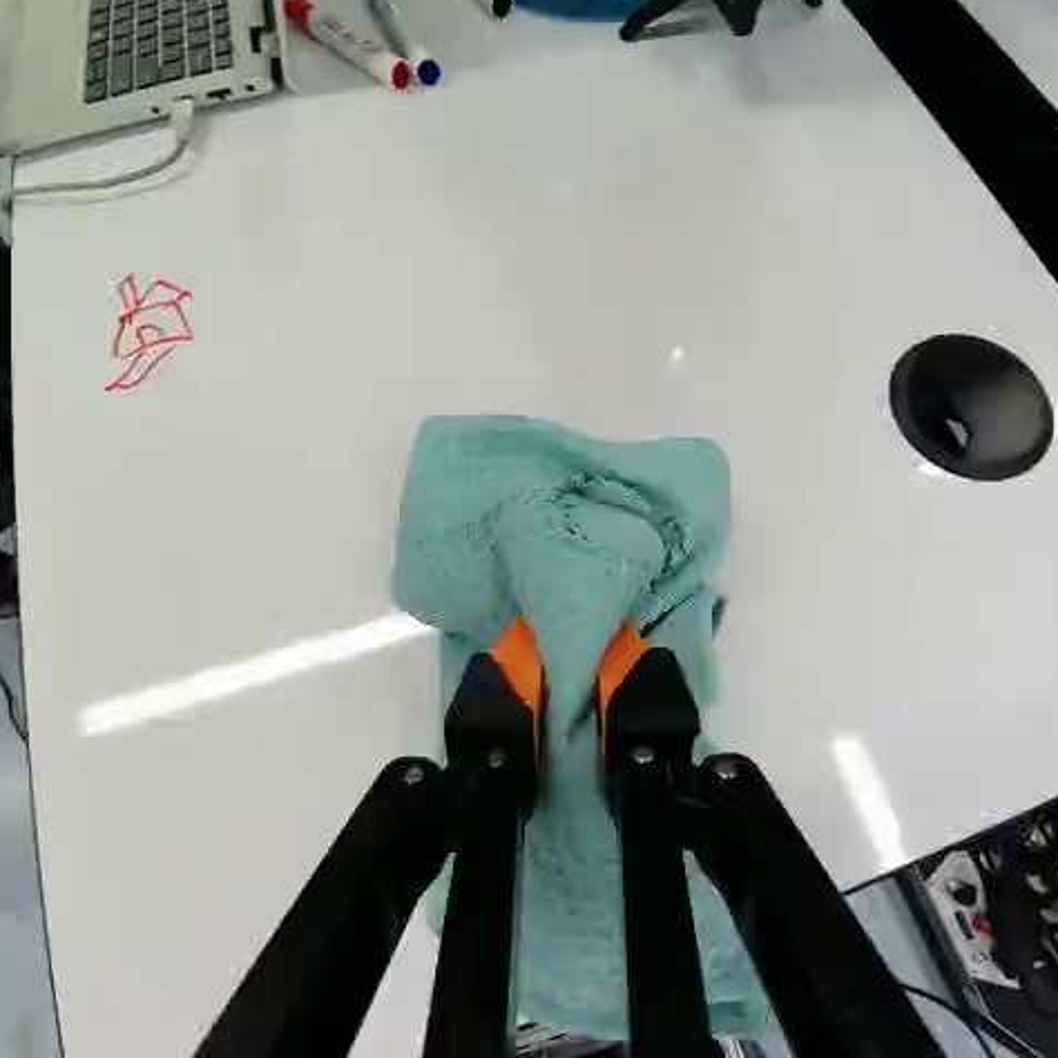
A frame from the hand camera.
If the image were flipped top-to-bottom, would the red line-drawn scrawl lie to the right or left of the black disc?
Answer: Left
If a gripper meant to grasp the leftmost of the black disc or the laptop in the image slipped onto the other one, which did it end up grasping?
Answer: The black disc
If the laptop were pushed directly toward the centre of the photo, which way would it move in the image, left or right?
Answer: Right
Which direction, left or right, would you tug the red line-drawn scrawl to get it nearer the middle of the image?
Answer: Right
